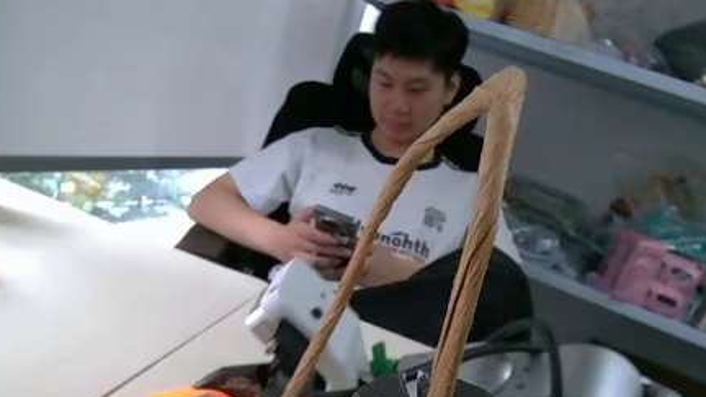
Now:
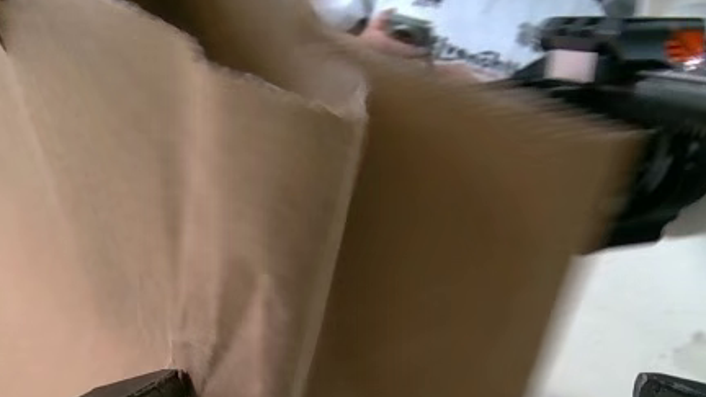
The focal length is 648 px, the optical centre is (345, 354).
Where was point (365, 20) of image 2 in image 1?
[286, 204]
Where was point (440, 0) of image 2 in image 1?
[352, 189]
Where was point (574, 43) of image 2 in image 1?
hidden
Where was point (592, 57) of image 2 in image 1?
out of view
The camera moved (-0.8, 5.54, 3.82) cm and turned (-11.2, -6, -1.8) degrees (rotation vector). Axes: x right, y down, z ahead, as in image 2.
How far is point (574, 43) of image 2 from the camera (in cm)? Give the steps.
In image 1: hidden, so can't triangulate
Depth ~ 17.3 cm
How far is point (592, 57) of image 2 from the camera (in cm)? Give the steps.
In image 1: out of view, so can't triangulate
Depth ~ 16.8 cm
